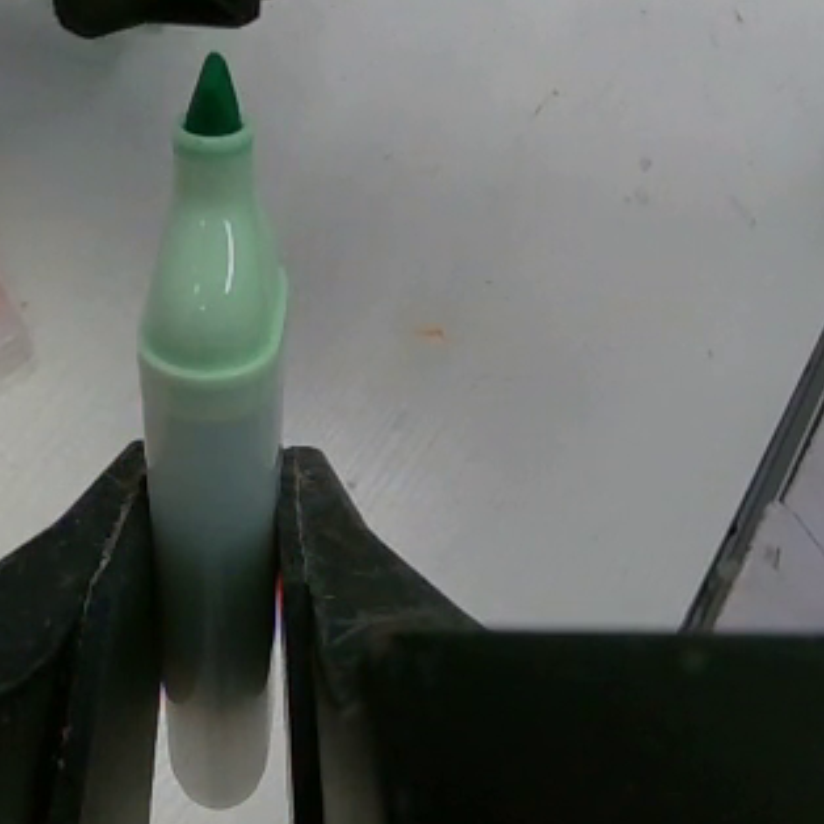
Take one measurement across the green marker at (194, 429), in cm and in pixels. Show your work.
Physical size ≈ 1.4 cm
Endpoints: (145, 427), (278, 433)
Size in pixels = √((278 − 145)² + (433 − 427)²) = 133 px
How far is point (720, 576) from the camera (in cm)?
38.7
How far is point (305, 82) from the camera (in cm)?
37.2
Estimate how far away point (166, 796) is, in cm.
30.1
